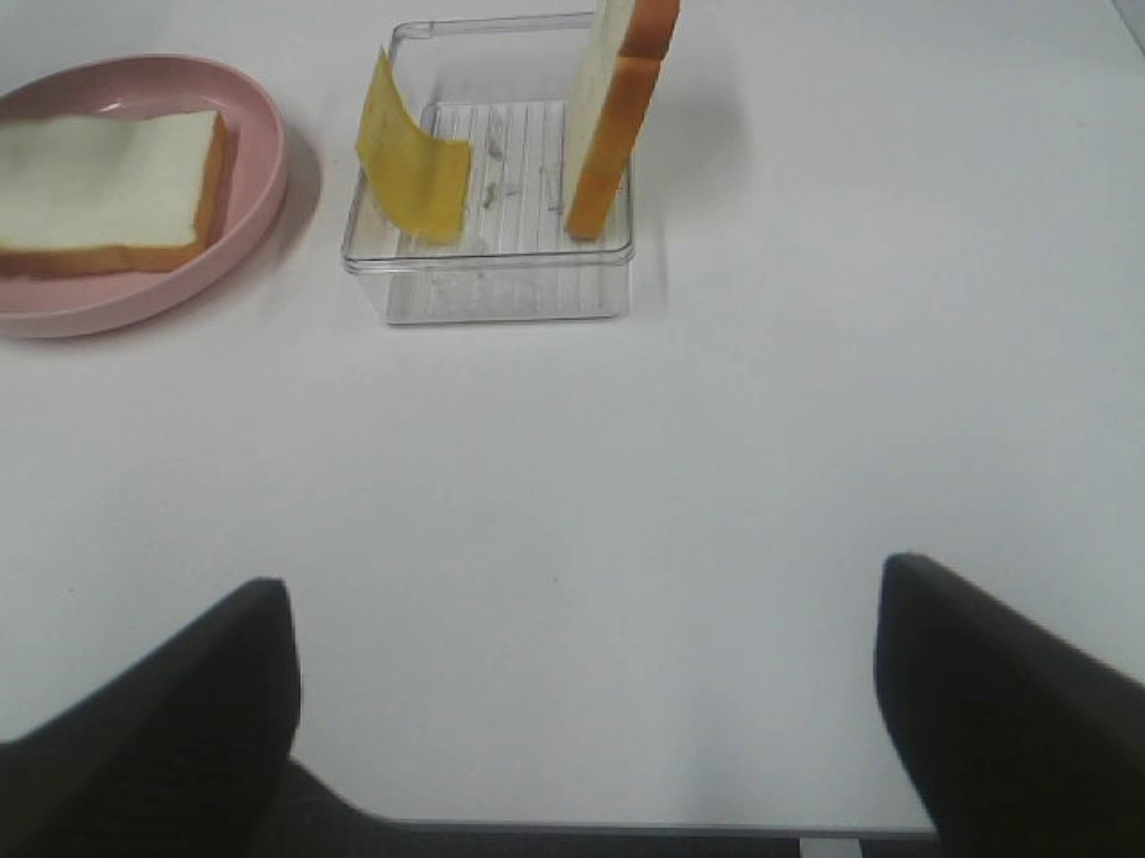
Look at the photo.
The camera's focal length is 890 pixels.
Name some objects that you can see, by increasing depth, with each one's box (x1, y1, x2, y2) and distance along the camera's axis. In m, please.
- bread slice: [564, 0, 680, 240]; 0.381 m
- bread slice: [0, 111, 225, 277]; 0.474 m
- yellow cheese slice: [356, 52, 472, 243]; 0.487 m
- clear plastic container: [344, 14, 635, 325]; 0.536 m
- pink plate: [0, 55, 286, 338]; 0.550 m

